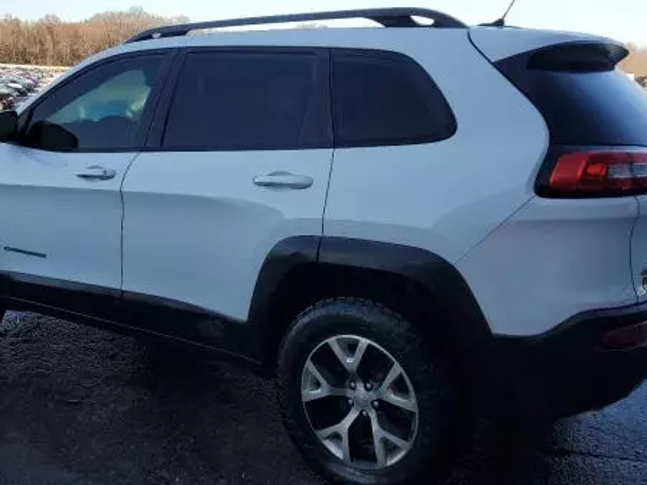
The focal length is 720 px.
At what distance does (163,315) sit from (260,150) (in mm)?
911

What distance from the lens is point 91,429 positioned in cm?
331

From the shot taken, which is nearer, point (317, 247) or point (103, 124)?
point (317, 247)

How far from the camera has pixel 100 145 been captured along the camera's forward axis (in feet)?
11.4

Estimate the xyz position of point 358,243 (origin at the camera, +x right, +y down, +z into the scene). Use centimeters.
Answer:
(13, 0, 259)

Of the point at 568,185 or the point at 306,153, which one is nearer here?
the point at 568,185

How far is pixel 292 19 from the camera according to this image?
10.2 ft

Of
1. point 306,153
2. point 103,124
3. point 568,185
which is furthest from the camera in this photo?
point 103,124

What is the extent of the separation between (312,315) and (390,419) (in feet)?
1.60

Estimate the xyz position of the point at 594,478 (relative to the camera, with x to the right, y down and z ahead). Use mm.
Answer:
(1114, 972, 2997)

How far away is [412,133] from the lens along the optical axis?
8.48ft

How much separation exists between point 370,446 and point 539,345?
836 mm

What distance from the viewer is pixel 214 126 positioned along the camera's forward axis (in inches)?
122

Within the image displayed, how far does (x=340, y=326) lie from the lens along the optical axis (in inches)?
105

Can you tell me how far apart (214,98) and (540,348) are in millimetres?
1716

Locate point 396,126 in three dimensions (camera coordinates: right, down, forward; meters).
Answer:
(0.27, -0.42, 2.63)

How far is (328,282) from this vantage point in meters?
2.78

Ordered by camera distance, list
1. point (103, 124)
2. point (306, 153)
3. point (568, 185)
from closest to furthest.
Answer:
point (568, 185) < point (306, 153) < point (103, 124)

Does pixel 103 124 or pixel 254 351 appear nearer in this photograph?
pixel 254 351

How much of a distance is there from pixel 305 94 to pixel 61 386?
208cm

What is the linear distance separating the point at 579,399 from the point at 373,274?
0.82 m

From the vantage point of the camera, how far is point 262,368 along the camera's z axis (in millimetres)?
3048

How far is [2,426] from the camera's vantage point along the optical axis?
3305mm
